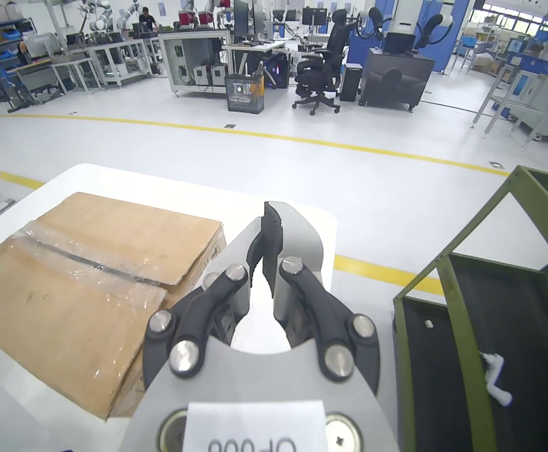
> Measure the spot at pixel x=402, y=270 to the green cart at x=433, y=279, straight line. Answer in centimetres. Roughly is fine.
Straight-line distance, the spot at pixel x=402, y=270 to the green cart at x=433, y=279: 16 cm.
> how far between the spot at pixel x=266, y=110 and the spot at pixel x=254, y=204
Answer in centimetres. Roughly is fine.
As the crow flies, the spot at pixel x=266, y=110 to the spot at pixel x=254, y=204 is 261 cm.
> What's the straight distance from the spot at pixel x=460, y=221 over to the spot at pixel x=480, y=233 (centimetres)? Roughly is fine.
Taking depth into account, the spot at pixel x=460, y=221 and the spot at pixel x=480, y=233 are 14 cm apart.
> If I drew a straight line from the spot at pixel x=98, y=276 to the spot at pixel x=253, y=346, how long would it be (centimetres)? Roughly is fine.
The segment joining the spot at pixel x=98, y=276 and the spot at pixel x=253, y=346 has a length of 25 cm.
